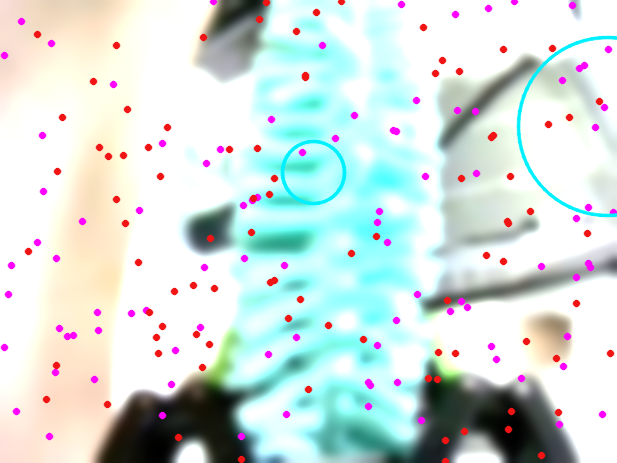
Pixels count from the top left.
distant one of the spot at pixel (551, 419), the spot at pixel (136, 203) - the spot at pixel (136, 203)
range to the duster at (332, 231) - 10.6 centimeters
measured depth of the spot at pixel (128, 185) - 36.3 centimeters
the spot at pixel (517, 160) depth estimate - 227.1 centimeters
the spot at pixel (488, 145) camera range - 243.4 centimeters
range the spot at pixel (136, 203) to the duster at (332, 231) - 33.7 centimeters
